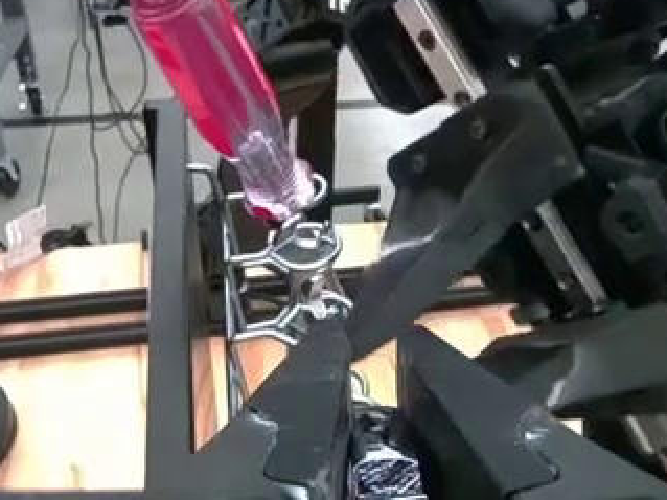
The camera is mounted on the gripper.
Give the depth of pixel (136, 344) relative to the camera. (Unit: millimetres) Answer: Approximately 820 mm.
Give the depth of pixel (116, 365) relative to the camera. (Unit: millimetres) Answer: Approximately 788 mm.
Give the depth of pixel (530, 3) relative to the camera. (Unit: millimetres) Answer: Approximately 182 mm.
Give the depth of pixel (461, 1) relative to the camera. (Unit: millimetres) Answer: Approximately 190 mm.
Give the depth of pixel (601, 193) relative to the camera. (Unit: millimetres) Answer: Approximately 186 mm.
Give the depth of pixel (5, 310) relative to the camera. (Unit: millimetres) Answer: Approximately 853 mm.
